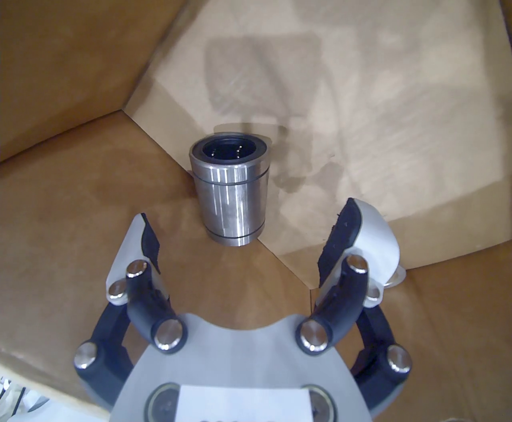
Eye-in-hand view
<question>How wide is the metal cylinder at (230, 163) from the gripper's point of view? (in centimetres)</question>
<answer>Probably around 4.7 cm.</answer>
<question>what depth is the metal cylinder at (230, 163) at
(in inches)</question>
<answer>About 4.3 in from the camera.</answer>
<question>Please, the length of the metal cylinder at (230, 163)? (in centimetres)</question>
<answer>Best guess, 8.4 cm.</answer>
